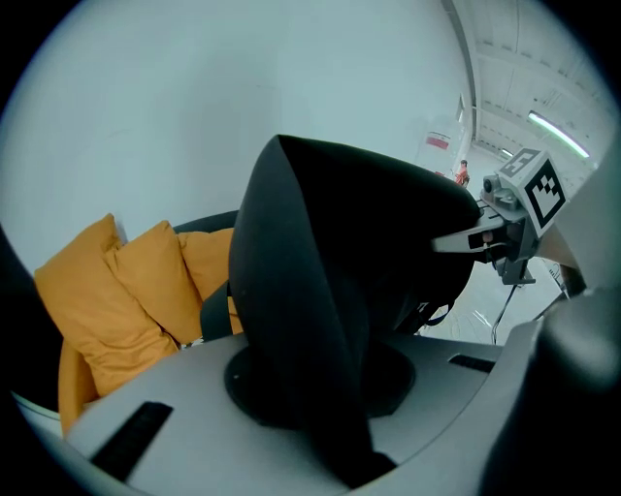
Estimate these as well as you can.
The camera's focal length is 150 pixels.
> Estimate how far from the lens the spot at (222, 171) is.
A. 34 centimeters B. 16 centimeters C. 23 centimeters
A
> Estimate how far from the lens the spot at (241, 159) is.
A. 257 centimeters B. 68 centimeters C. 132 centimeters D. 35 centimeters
D
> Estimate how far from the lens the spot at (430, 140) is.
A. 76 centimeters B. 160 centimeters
A
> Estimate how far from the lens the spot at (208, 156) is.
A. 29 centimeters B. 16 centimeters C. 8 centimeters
A
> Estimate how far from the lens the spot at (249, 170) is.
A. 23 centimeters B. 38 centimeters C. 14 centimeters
B
